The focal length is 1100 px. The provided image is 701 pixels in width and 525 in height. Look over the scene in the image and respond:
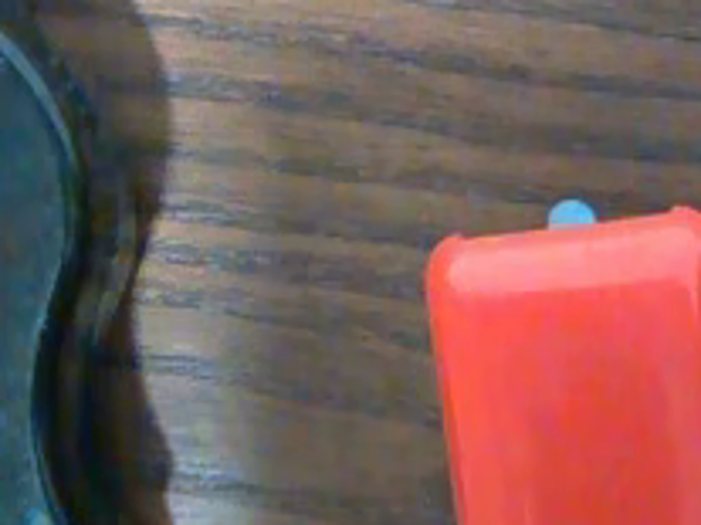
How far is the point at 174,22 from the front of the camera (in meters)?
0.114

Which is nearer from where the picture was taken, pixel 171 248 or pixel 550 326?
pixel 550 326

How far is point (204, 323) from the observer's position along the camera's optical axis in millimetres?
113

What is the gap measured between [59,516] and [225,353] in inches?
0.83

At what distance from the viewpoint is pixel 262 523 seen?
0.112 metres

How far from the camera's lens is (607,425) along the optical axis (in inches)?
2.87

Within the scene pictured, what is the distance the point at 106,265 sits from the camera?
0.108m

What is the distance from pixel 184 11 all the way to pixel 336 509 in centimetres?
5.0

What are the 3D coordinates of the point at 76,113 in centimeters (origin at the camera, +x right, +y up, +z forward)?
(-2.2, 1.2, 10.3)

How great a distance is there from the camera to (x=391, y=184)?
10.9cm

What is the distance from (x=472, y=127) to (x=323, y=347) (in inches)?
1.01

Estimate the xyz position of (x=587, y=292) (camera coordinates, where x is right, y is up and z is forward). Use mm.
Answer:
(16, -2, 75)

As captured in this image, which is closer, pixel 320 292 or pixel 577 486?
pixel 577 486

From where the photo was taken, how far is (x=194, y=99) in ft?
0.372

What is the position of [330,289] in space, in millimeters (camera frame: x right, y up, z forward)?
(-1, -3, 111)

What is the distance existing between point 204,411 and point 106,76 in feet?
0.108

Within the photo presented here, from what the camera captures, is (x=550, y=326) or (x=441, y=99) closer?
(x=550, y=326)

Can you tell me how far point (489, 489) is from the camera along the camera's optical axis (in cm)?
7.5

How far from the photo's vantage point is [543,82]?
0.106 meters
